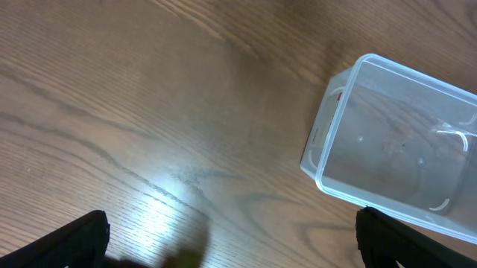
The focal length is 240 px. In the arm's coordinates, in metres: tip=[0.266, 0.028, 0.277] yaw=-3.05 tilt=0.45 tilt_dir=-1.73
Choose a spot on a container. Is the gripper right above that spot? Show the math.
Container: pixel (390, 158)
Where the gripper would land: (217, 152)
Offset right in the image ≈ 0.294 m
Offset up in the image ≈ -0.009 m
Image right, in the arm's axes = (cos(yaw), sin(yaw)) = (cos(-3.05), sin(-3.05)) = (-0.996, -0.091)
Image up, in the arm's axes = (-sin(yaw), cos(yaw)) = (0.091, -0.996)
Move = offset right * image right + offset up * image up = 0.294 * (-0.996, -0.091) + (-0.009) * (0.091, -0.996) = (-0.294, -0.018) m
New position = tip + move = (0.266, 0.028) + (-0.294, -0.018) = (-0.028, 0.010) m
Length of the move = sqrt((-0.294)^2 + (-0.018)^2) = 0.295 m
Lined up (within 0.02 m)? 0.295 >= 0.02, so no
